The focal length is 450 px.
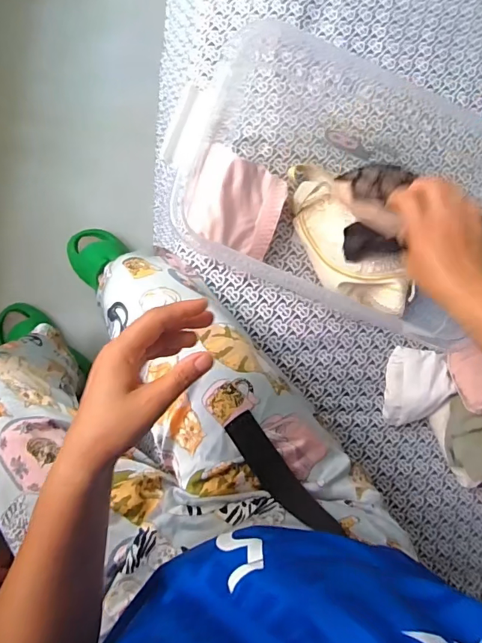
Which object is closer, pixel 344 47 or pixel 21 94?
pixel 344 47

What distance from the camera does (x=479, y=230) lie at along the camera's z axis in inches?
16.97

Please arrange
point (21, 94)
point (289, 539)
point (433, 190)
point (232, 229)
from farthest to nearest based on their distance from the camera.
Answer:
point (21, 94)
point (232, 229)
point (433, 190)
point (289, 539)

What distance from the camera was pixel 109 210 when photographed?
1096 millimetres

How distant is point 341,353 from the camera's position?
60.5 centimetres

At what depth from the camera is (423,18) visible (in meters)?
0.638

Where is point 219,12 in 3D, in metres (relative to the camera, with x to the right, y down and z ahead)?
(-0.029, -0.420, 0.608)

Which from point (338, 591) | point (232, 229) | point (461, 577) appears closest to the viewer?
point (338, 591)

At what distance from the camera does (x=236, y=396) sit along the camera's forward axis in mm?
472

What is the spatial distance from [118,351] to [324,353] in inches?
13.70

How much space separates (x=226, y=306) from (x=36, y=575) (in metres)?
0.364

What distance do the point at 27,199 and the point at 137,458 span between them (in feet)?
2.548

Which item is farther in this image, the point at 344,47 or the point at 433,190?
the point at 344,47

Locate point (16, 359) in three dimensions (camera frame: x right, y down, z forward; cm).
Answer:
(-28.7, 4.9, 57.1)

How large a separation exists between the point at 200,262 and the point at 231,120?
19.2cm

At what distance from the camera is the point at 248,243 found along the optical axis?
565 mm

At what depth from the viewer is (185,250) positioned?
583mm

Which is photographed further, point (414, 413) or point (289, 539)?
point (414, 413)

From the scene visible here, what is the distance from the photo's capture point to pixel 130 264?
20.66 inches

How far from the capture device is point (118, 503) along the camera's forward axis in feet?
1.595

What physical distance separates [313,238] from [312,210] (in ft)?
0.124

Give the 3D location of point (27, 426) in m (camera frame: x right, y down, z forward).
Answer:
(-0.239, 0.118, 0.501)

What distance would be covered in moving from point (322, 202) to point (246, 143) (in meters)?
0.134
